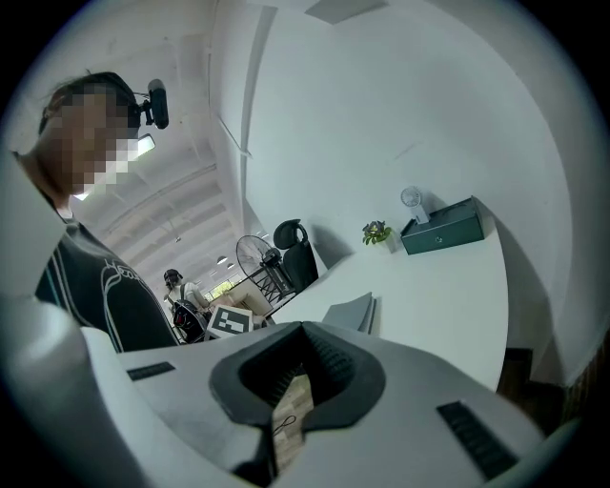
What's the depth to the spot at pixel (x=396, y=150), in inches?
15.3 in.

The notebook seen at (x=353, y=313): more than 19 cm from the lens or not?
Yep.

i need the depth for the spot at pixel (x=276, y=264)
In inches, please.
62.5 in.

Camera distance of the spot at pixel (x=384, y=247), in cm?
52.2 cm.

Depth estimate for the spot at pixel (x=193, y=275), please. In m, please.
3.863 m.

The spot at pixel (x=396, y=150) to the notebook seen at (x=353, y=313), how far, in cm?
53.4 cm.

